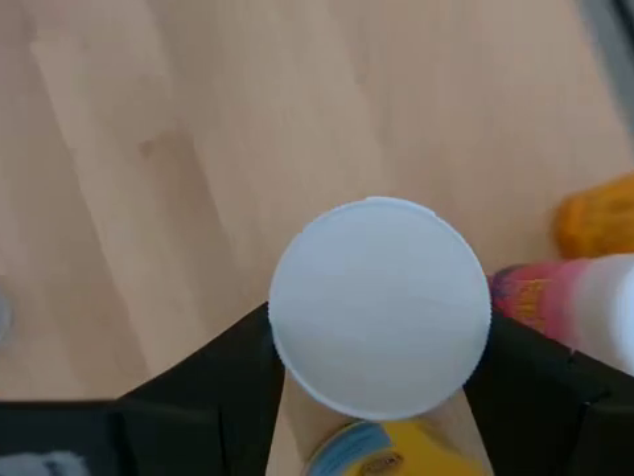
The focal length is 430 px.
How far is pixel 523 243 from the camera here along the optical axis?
0.185 meters

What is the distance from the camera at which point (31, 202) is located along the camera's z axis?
30.5cm

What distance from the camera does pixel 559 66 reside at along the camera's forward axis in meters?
0.195

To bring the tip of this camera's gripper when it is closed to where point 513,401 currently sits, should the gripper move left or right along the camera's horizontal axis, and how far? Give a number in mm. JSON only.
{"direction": "right", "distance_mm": 22}

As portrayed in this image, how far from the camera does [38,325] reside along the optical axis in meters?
0.297

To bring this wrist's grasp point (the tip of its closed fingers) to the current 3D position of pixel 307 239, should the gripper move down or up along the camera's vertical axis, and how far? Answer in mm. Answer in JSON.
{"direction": "up", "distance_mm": 19}

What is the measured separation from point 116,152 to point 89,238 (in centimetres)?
6.5

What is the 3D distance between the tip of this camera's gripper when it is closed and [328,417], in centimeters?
8.0

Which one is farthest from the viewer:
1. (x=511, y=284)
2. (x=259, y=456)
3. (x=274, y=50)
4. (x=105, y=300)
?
(x=105, y=300)

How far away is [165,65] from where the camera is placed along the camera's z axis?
1.064 feet

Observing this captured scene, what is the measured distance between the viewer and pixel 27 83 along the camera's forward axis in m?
0.312

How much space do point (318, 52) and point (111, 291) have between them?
0.731 ft

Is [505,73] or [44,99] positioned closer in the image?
[505,73]

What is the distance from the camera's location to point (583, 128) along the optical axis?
19.3cm

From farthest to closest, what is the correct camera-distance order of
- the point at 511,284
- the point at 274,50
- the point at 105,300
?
the point at 105,300
the point at 274,50
the point at 511,284

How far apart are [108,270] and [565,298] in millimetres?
286

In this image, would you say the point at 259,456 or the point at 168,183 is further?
the point at 168,183

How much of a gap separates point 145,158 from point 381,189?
0.680 feet

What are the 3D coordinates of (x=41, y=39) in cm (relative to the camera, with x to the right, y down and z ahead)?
(-20.3, -14.7, 31.7)

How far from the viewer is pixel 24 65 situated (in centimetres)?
31.3

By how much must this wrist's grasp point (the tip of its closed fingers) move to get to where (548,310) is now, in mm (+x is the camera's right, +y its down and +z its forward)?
(61, 4, 24)

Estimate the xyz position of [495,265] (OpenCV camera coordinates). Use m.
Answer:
(0.077, 0.012, 0.183)

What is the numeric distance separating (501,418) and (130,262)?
28.4 cm

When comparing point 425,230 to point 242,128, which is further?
point 242,128

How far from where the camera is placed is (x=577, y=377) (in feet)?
0.207

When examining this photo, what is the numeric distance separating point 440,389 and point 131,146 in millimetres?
301

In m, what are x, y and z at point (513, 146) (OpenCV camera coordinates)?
(0.088, -0.041, 0.189)
